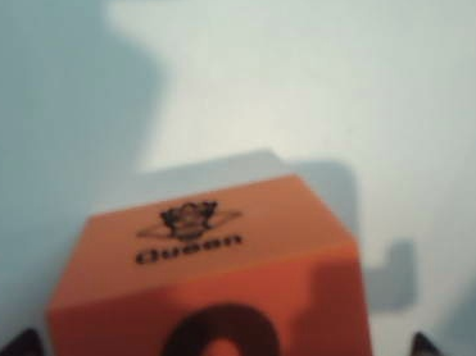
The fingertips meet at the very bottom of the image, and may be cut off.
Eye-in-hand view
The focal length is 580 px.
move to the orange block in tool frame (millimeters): 1 to the left, then 10 up, then 0 back
